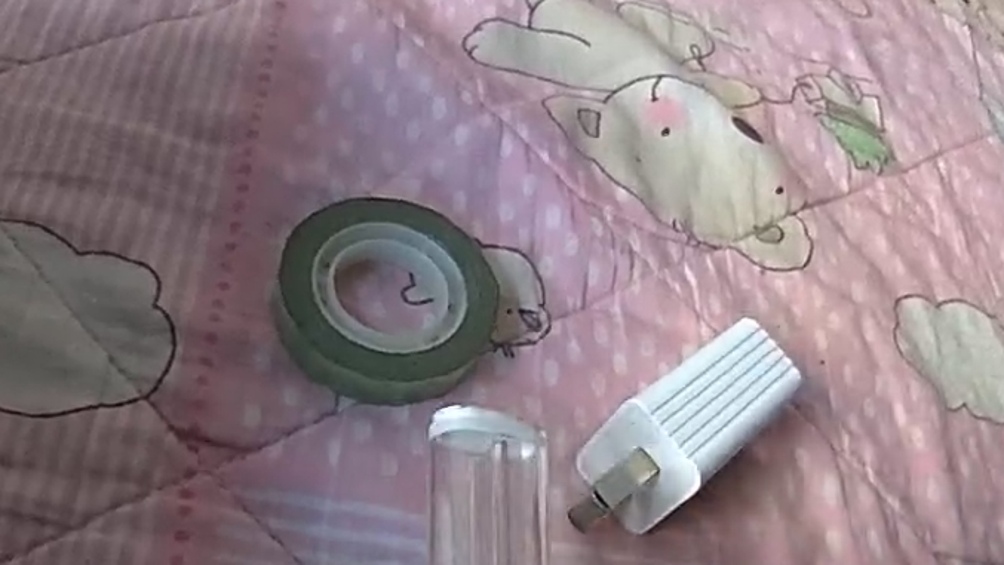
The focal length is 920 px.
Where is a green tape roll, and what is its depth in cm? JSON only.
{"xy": [375, 367], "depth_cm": 18.2}
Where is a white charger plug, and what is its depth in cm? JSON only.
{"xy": [672, 433], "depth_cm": 17.1}
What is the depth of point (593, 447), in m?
0.186
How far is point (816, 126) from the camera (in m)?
0.283
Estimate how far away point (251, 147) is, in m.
0.205
